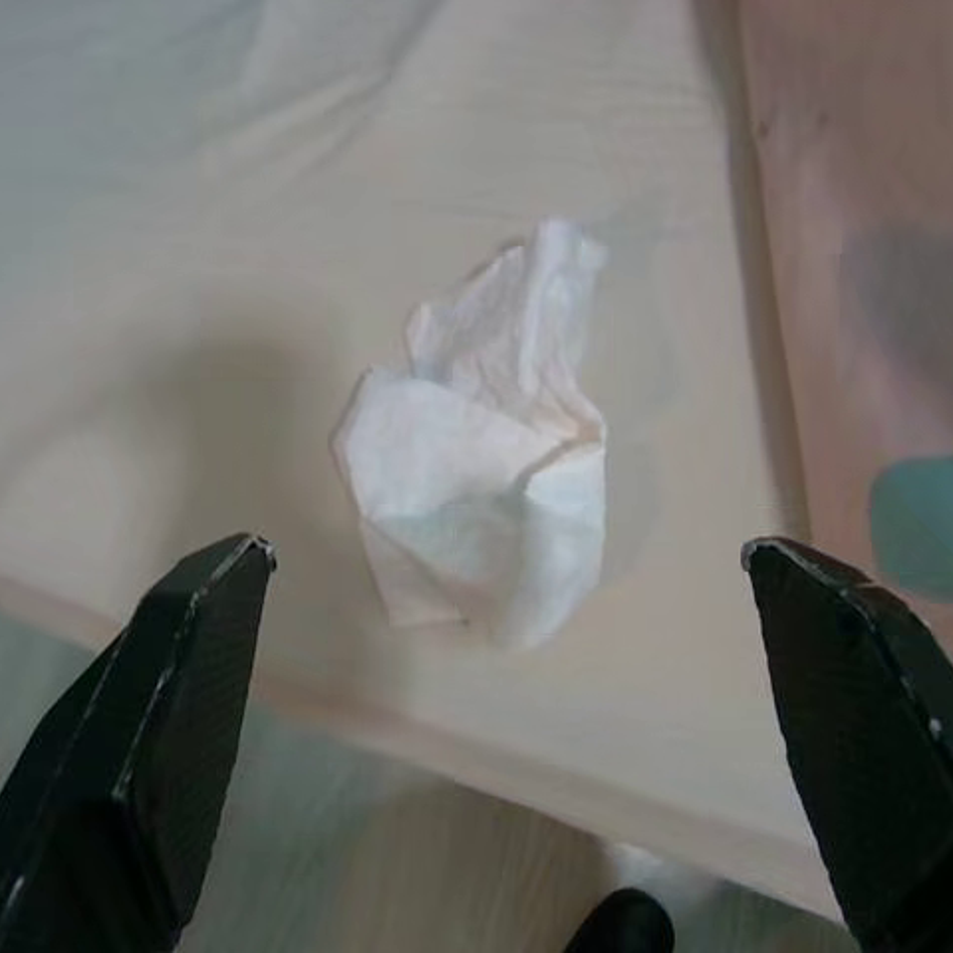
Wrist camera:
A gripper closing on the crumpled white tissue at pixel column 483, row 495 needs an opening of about 9.1 cm.
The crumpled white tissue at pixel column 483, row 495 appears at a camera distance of 26.3 cm.
